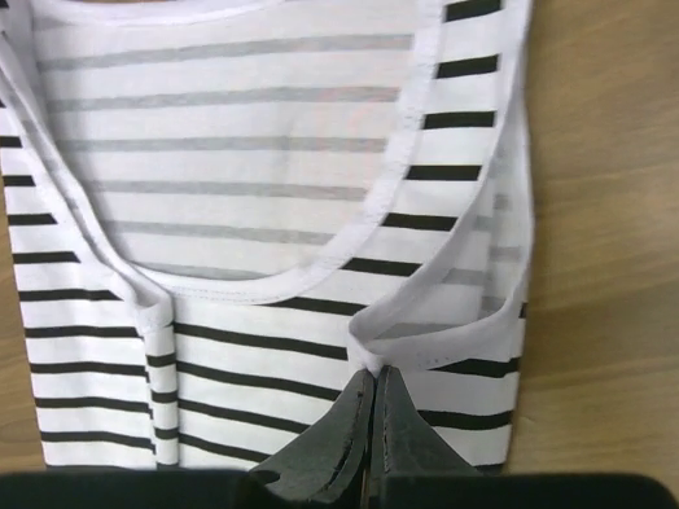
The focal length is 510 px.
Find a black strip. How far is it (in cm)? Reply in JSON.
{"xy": [481, 65], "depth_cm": 17.4}
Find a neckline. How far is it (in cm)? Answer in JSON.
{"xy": [283, 285], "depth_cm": 21.3}
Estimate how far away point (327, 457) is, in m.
0.082
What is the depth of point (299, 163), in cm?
20.3
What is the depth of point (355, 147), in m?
0.194
